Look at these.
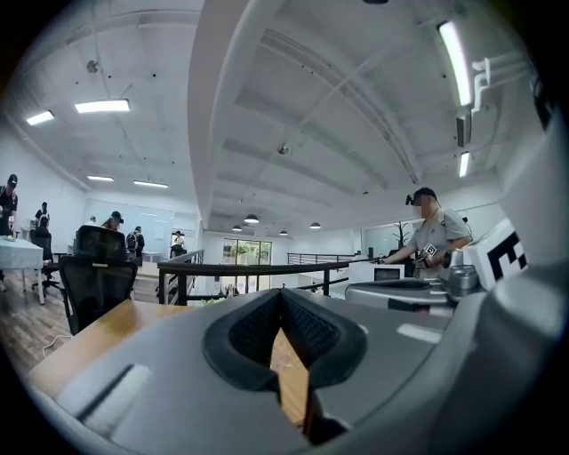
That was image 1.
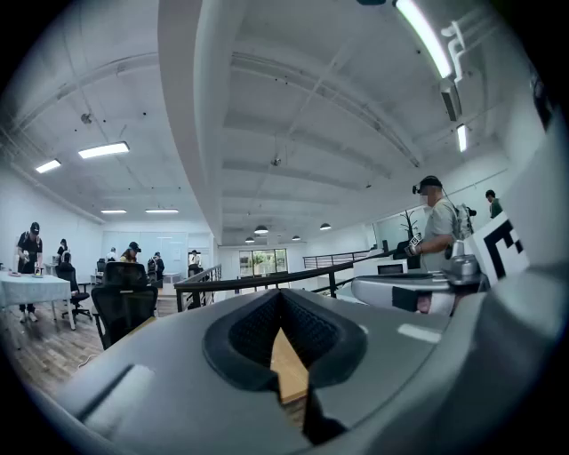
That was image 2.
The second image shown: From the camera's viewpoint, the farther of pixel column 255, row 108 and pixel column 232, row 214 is pixel column 232, row 214.
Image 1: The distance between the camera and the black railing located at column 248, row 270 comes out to 1.03 meters.
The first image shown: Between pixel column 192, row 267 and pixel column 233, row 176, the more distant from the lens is pixel column 233, row 176.
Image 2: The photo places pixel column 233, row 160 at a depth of 3.28 meters.
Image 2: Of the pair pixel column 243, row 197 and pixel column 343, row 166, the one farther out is pixel column 243, row 197.
